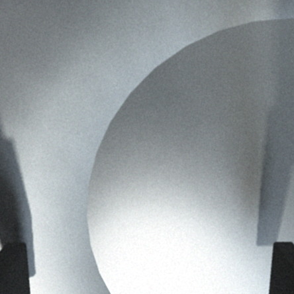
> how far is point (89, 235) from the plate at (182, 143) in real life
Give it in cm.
4.4cm.
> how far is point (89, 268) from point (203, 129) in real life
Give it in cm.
6.0cm.
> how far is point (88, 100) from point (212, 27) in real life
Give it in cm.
4.2cm.
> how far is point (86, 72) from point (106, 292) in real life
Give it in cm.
7.4cm.
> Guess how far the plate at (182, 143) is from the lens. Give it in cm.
10.4cm.
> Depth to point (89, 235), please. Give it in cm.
11.1cm.
